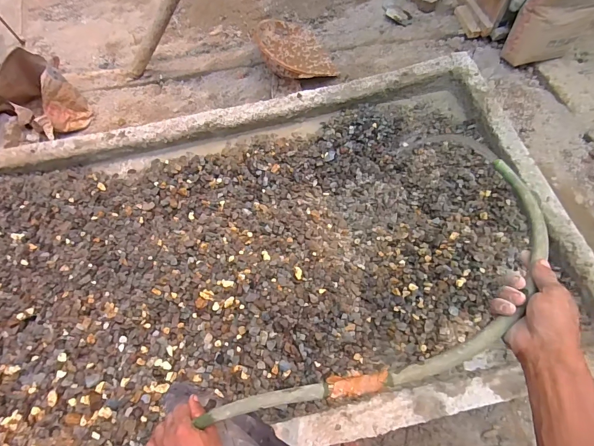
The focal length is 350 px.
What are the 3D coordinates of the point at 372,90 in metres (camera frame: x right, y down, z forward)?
(0.282, -0.501, 1.336)

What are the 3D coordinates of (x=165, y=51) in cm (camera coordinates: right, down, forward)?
(-66.1, -85.7, 174.4)

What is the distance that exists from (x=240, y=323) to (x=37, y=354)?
0.61 metres

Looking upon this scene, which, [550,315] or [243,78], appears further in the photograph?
[243,78]

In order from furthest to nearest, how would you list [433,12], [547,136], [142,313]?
1. [433,12]
2. [547,136]
3. [142,313]

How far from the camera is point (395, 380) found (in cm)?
42.2

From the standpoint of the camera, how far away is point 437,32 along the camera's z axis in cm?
179.3

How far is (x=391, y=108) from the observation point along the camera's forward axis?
1370 millimetres

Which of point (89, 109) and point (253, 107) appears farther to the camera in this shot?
point (89, 109)

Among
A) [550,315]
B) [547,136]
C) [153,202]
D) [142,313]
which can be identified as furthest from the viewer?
[547,136]

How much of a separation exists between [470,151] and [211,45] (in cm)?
132.3

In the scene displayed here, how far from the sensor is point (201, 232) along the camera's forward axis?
3.855 feet

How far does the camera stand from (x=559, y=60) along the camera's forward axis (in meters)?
1.62

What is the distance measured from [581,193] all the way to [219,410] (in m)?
1.59

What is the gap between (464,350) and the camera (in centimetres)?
41.1

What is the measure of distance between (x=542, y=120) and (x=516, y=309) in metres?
1.55

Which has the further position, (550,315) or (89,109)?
(89,109)

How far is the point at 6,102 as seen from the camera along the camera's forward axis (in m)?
1.42

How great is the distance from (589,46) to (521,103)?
43.6 cm

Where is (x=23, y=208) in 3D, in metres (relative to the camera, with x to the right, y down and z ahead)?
(-0.961, -0.050, 1.214)

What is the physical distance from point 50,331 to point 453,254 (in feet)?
4.12

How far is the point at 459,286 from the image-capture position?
1074 mm

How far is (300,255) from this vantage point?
1141 mm
